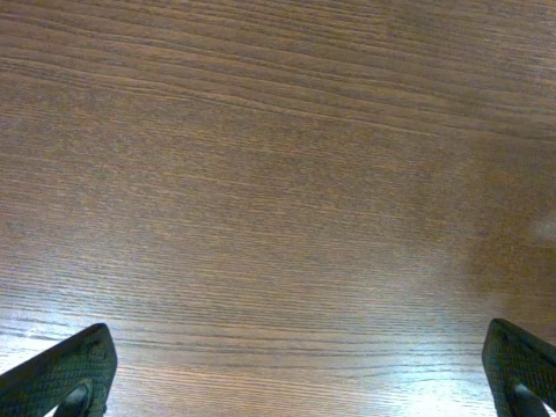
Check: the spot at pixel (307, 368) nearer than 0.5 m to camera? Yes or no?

yes

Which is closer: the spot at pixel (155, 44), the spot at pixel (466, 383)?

the spot at pixel (155, 44)

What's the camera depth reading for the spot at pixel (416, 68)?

0.218 m

